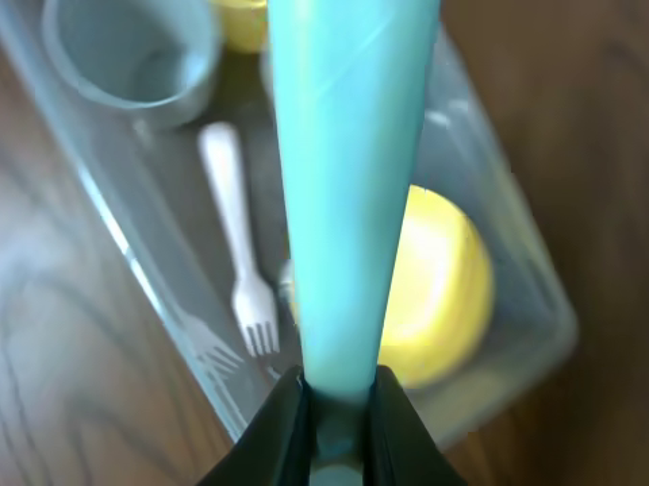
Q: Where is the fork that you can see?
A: The fork is in the clear bin.
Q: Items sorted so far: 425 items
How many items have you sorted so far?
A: 425 items
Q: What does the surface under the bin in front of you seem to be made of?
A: Dark brown wood
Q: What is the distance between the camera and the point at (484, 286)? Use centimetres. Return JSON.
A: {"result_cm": 26.1}
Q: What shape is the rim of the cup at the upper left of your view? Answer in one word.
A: Round
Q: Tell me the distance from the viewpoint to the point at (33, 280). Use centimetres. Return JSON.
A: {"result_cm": 28.7}
